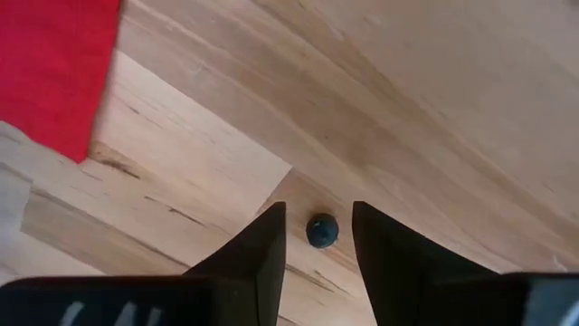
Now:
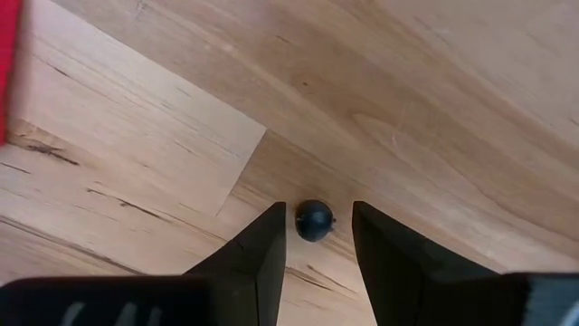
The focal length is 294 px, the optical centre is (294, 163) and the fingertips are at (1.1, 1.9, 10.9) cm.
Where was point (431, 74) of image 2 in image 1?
[431, 140]
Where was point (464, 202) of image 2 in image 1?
[449, 238]
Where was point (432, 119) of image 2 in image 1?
[428, 174]
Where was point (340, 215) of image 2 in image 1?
[343, 235]
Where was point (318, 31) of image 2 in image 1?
[341, 99]
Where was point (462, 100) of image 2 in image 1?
[454, 161]
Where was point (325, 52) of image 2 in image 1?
[344, 115]
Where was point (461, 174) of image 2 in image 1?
[448, 216]
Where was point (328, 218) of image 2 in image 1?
[334, 233]
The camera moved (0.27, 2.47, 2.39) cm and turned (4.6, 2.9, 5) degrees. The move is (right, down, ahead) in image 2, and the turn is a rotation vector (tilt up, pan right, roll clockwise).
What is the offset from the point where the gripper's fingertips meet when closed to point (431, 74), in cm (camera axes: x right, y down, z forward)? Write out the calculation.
Match in image 1: (431, 140)
Lens distortion: small
Without the rotation = (431, 140) rotated by (-4.6, -2.9, -5) degrees = (411, 153)
Disparity in y = 153 - 74 = 79 px
Pixels from centre = 153 - 163 = -10 px
Depth = (focal length * move down - pixels from centre * move ahead) / disparity = (294 * 2.47 - (-10) * 2.39) / 79 = (726.18 - (-23.9)) / 79 = 750.08 / 79 = 9.5 cm
Right of the camera = (x - centre x) * depth / focal length = (431 - 294) * 9.5 / 294 = 4.4 cm
Down from the camera = (y - centre y) * depth / focal length = (74 - 163) * 9.5 / 294 = -2.9 cm
Offset = (right, down, depth) - fingertips = (4.4, -2.9, 9.5) - (1.1, 1.9, 10.9) = (3.3, -4.8, -1.4) cm
Between the fingers? no
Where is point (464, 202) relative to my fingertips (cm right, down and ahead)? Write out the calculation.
Match in image 1: (449, 238)
Lens distortion: small
Without the rotation = (449, 238) rotated by (-4.6, -2.9, -5) degrees = (440, 248)
Disparity in y = 248 - 202 = 46 px
Pixels from centre = 248 - 163 = 85 px
Depth = (focal length * move down - pixels from centre * move ahead) / disparity = (294 * 2.47 - 85 * 2.39) / 46 = (726.18 - 203.15) / 46 = 523.03 / 46 = 11.4 cm
Right of the camera = (x - centre x) * depth / focal length = (464 - 294) * 11.4 / 294 = 6.6 cm
Down from the camera = (y - centre y) * depth / focal length = (202 - 163) * 11.4 / 294 = 1.5 cm
Offset = (right, down, depth) - fingertips = (6.6, 1.5, 11.4) - (1.1, 1.9, 10.9) = (5.5, -0.4, 0.5) cm
Between the fingers? no
